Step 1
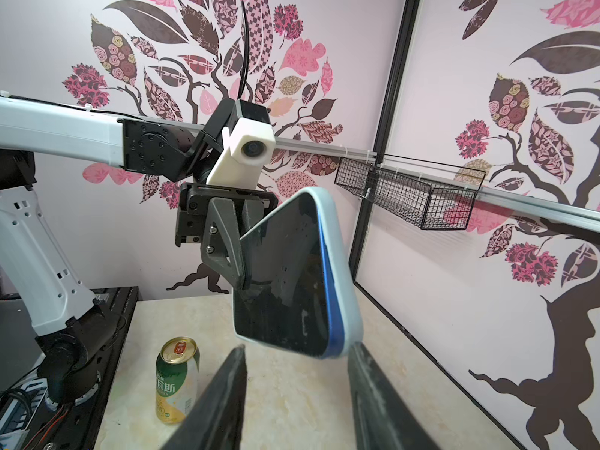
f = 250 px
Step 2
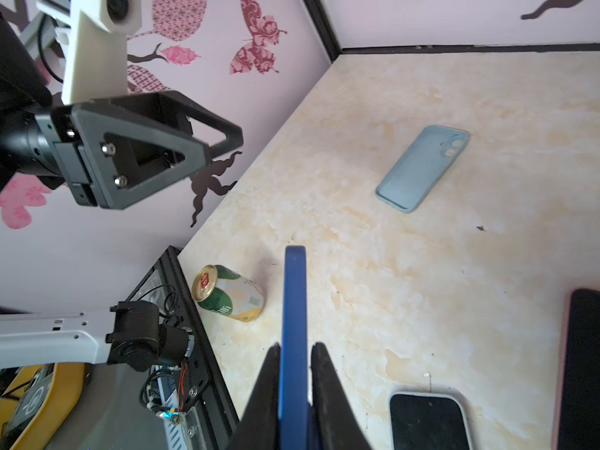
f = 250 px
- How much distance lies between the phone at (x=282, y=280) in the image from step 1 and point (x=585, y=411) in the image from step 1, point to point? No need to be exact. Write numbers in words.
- sixty-six centimetres
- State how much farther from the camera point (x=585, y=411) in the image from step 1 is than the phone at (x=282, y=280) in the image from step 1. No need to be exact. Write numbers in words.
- thirty-two centimetres
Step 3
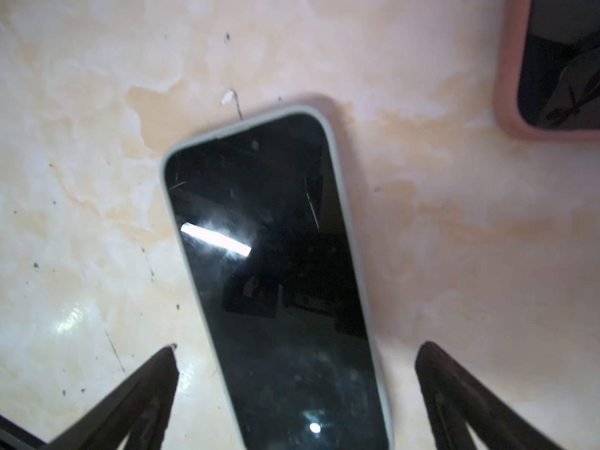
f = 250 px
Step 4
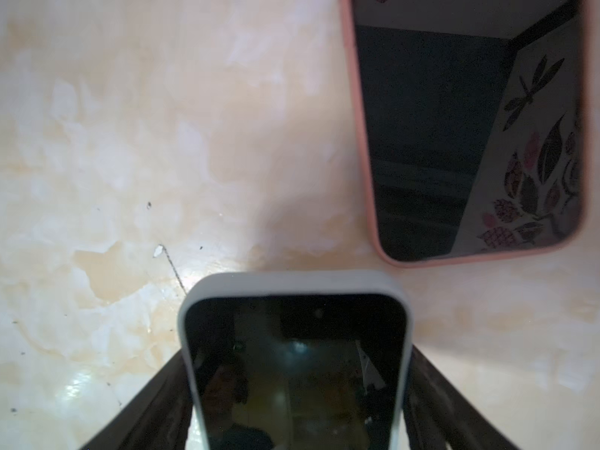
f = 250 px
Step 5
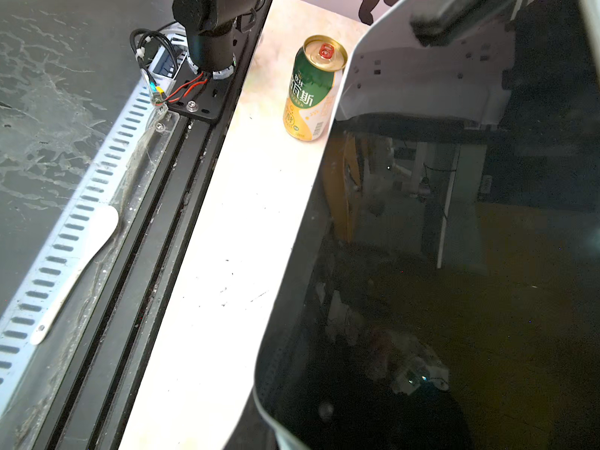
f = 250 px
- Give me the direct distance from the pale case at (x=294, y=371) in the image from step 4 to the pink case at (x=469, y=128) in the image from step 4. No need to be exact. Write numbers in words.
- ten centimetres
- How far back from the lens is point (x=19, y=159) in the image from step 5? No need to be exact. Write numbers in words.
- twenty-seven centimetres
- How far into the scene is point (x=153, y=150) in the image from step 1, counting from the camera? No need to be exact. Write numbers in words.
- twenty-nine centimetres
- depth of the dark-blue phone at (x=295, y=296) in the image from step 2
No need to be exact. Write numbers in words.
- eight centimetres
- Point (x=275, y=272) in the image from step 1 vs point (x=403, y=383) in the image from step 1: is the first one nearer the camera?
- yep
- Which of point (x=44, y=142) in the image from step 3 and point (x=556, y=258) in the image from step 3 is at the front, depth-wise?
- point (x=556, y=258) in the image from step 3
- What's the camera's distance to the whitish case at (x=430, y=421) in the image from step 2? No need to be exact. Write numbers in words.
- twenty-seven centimetres
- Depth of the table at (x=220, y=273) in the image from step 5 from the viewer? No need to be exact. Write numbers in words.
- twenty-nine centimetres
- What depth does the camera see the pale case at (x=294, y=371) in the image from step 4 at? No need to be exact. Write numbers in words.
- eight centimetres
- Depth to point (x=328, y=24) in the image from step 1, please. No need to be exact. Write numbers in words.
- seventy centimetres
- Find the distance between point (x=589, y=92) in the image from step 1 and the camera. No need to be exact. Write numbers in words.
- forty-four centimetres
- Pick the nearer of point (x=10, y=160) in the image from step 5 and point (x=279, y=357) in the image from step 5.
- point (x=279, y=357) in the image from step 5
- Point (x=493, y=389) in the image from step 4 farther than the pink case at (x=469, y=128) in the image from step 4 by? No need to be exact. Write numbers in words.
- three centimetres
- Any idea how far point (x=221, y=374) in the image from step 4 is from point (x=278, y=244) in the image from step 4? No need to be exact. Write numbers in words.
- five centimetres
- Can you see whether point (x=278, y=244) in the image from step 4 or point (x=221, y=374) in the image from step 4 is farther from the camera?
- point (x=278, y=244) in the image from step 4
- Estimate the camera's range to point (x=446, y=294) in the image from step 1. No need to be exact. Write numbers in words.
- sixty-nine centimetres
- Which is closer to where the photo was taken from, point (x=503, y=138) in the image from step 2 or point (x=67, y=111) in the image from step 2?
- point (x=67, y=111) in the image from step 2
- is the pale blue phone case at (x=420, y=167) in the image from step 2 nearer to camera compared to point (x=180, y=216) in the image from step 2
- yep
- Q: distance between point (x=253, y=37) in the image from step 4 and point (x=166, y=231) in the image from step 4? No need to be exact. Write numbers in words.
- nine centimetres
